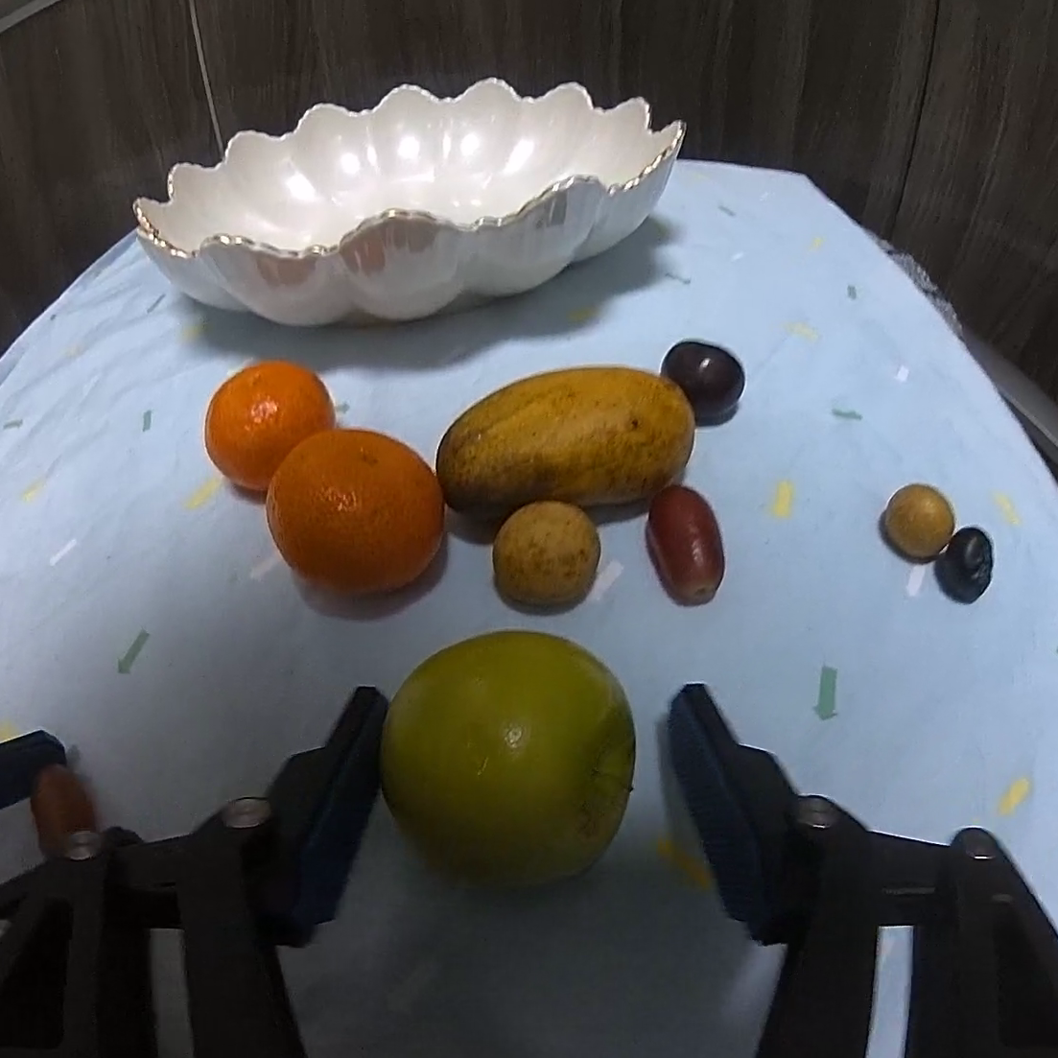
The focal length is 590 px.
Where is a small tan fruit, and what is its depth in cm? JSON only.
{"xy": [548, 552], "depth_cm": 14.1}
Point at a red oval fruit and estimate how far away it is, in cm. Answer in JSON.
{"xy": [687, 543], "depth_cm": 14.8}
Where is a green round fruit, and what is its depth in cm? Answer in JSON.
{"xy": [510, 769], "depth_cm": 8.5}
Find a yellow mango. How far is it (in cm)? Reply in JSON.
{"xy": [567, 438], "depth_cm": 14.9}
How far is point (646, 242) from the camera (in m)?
0.288
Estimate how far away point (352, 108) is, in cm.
44.6
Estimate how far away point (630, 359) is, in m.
0.220
